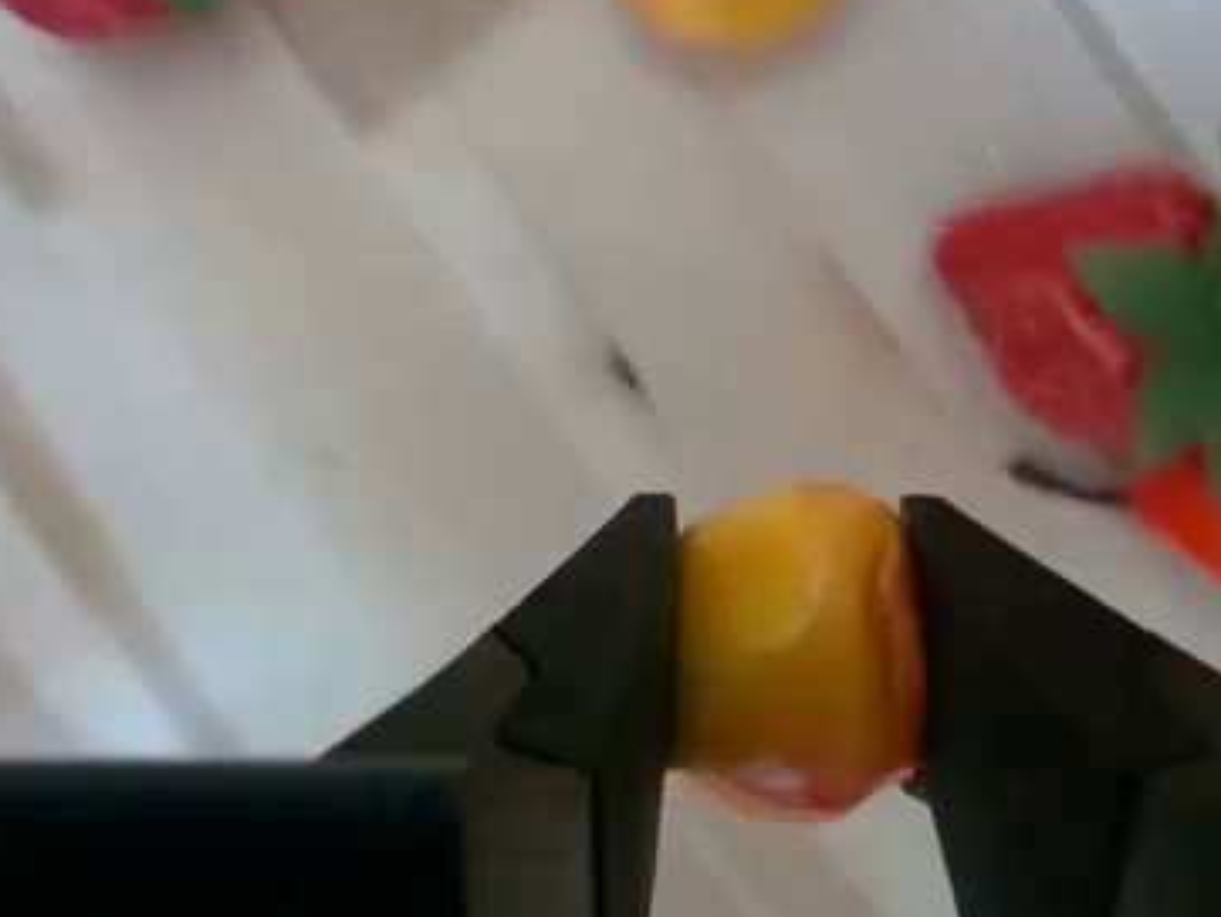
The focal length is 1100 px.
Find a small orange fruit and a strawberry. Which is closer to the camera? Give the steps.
Small orange fruit: at (789, 637), depth ≈ 8.9 cm
Strawberry: at (1087, 319), depth ≈ 11.3 cm
Depths: 8.9 < 11.3
Closer: small orange fruit
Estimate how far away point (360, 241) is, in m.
0.16
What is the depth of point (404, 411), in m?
0.16
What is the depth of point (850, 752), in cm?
8.9
